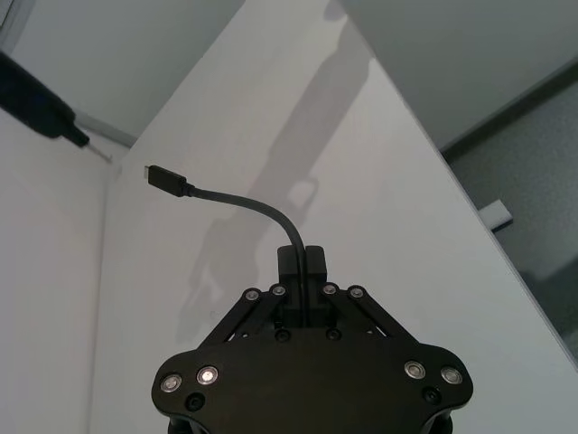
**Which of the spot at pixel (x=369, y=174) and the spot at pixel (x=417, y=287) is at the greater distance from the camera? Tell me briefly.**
Looks like the spot at pixel (x=369, y=174).

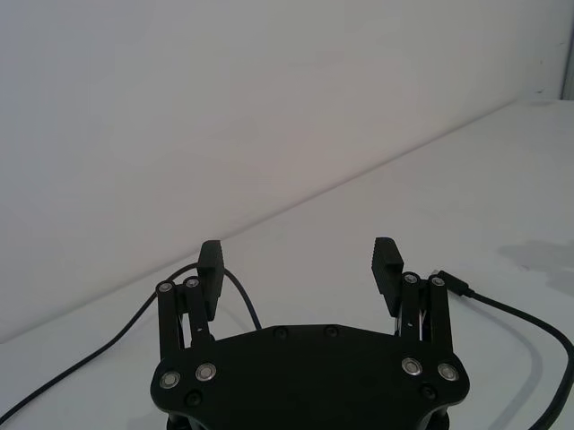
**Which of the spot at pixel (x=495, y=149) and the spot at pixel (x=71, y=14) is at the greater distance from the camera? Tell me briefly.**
Looks like the spot at pixel (x=495, y=149).

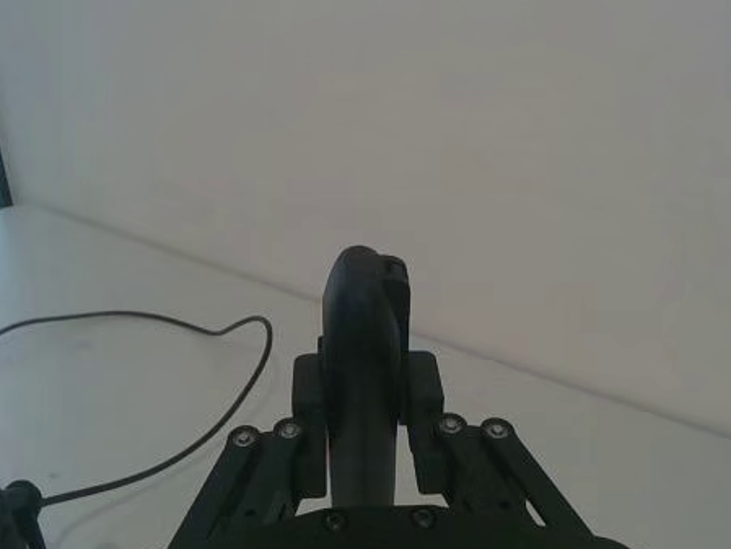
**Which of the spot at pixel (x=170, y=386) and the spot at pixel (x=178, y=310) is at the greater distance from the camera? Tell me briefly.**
Looks like the spot at pixel (x=178, y=310).

